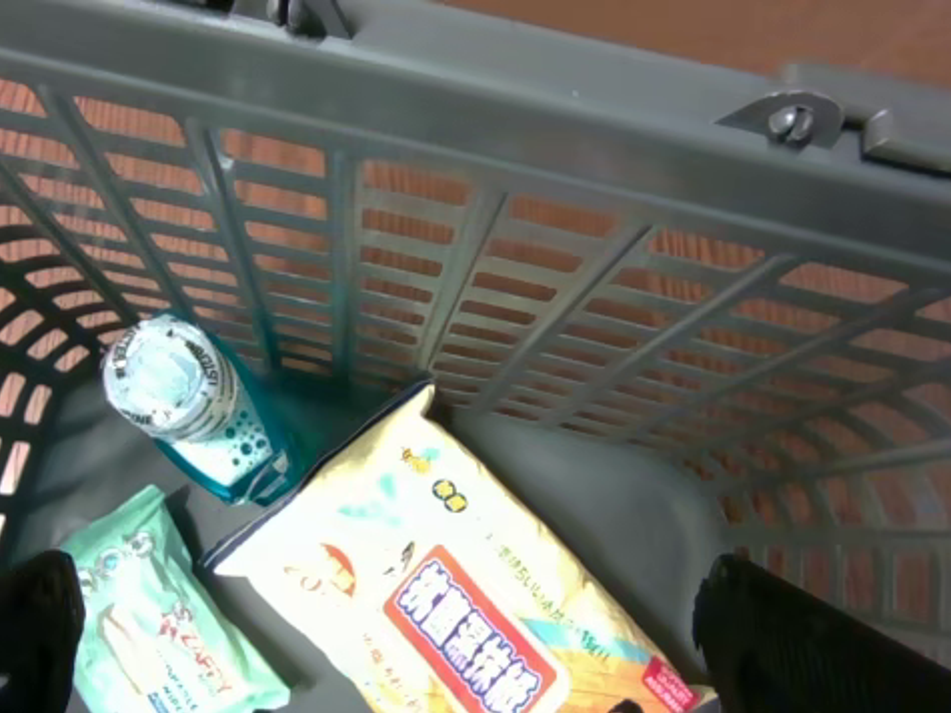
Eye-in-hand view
Prompt: Is the green packet positioned to the left or right of the gripper in this frame? Reply in plain English.
Response: Left.

Prompt: Per the end effector's camera, does it need to go up or down to point at the green packet? Reply in plain English.
Response: It has to go down to point at the green packet.

Prompt: how far away is the green packet from the camera in this shot
Reply in plain English.
Response: I'd say 294 millimetres.

